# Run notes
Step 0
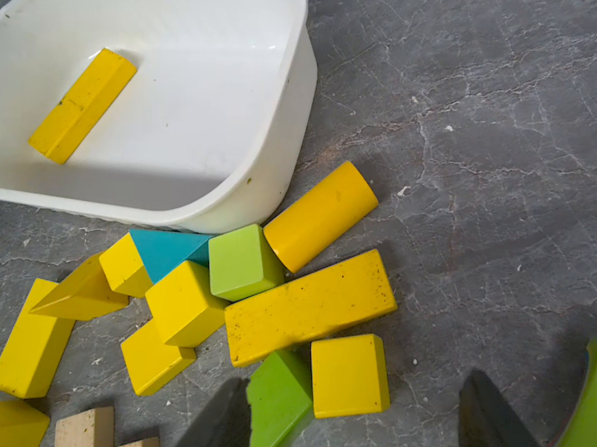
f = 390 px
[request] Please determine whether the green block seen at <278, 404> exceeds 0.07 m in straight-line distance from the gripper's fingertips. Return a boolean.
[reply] True
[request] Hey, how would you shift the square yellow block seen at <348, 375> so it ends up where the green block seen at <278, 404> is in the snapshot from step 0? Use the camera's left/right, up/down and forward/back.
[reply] Left 0.032 m, down 0.014 m and forward 0.003 m.
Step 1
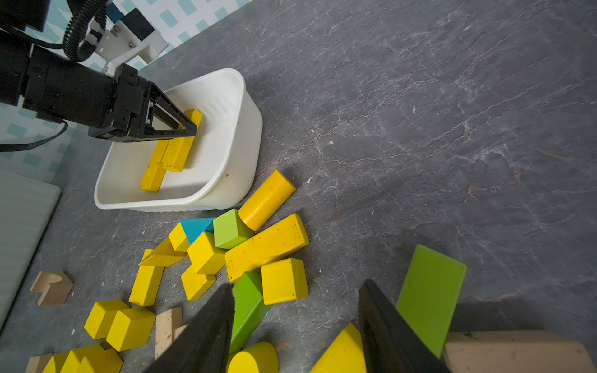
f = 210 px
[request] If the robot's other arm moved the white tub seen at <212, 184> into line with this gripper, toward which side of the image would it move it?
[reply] Right.
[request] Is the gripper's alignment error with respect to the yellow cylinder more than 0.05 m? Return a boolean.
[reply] False
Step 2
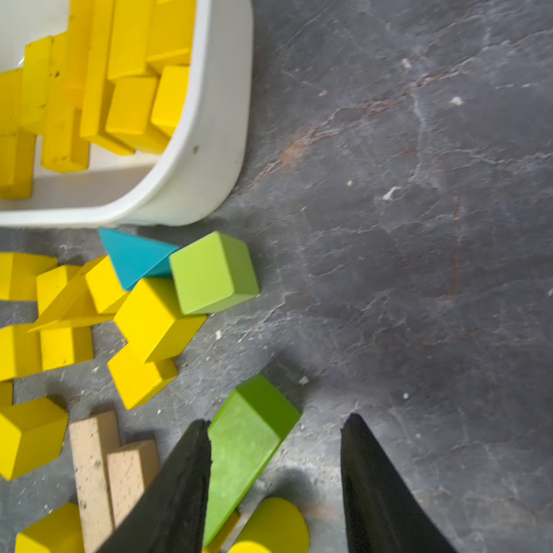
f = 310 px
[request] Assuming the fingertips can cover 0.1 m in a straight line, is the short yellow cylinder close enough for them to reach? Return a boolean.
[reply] True
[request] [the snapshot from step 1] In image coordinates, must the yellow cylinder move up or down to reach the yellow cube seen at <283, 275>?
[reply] Down.
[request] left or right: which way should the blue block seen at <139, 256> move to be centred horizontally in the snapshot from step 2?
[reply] Right.
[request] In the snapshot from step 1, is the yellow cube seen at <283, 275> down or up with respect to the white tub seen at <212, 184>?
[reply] Down.
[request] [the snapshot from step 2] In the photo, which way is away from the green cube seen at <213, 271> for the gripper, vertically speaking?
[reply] Down.
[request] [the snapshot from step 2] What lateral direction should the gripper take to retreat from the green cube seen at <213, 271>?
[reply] Right.
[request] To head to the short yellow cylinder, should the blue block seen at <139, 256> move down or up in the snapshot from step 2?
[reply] Down.
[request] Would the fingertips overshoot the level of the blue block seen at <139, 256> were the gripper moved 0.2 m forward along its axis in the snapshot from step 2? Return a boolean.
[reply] True
